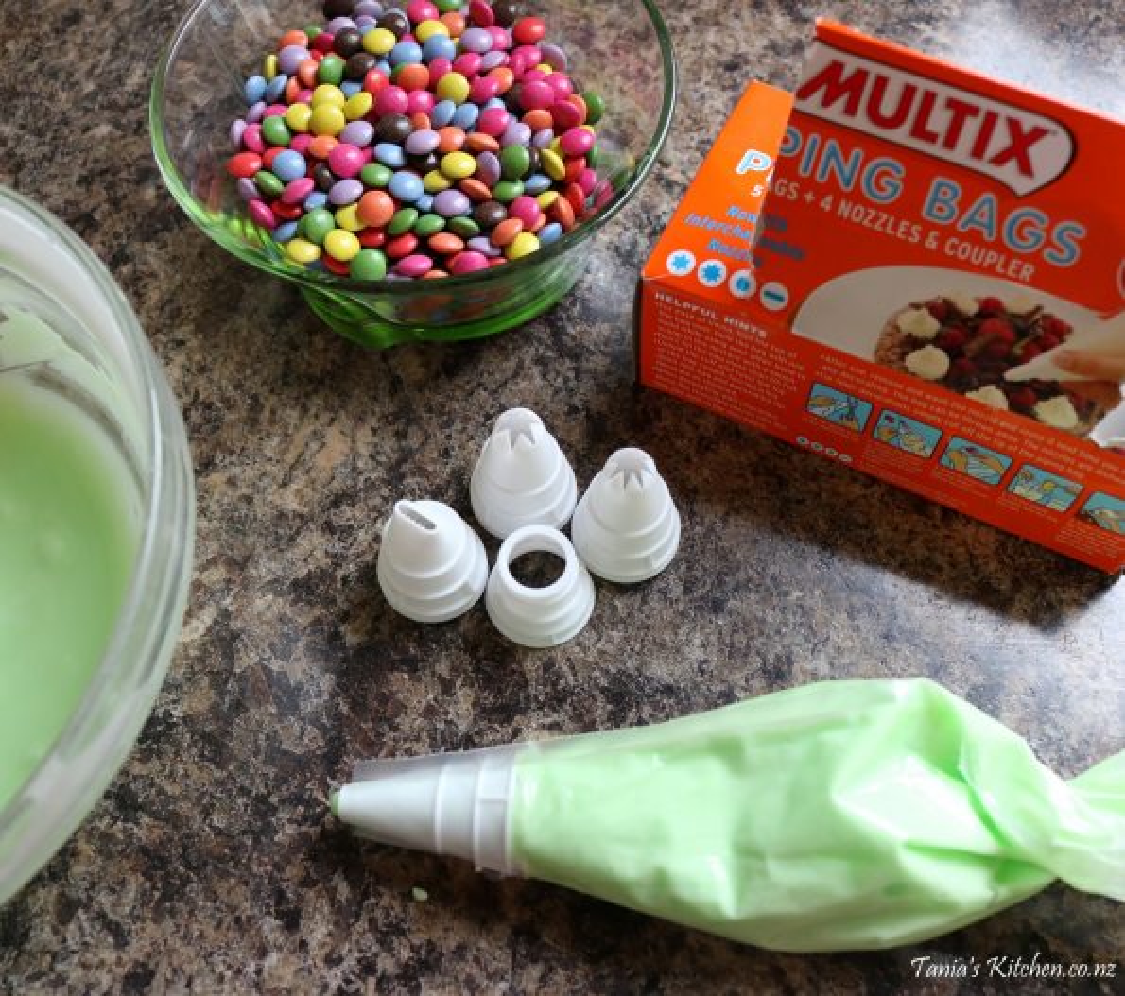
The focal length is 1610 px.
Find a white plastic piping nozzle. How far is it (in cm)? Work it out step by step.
Position in the image: (437, 804)
Endpoints: (333, 796), (507, 809)
Size in the image = sqrt((507 - 333)^2 + (809 - 796)^2) = 174 px
Actual size: about 5.5 cm
Depth = focal length * actual size / size in the image = 1610 * 5.5 / 174 = 50.9 cm
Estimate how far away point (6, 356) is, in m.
0.577
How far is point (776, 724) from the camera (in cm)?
50.8
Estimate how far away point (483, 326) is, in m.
0.621
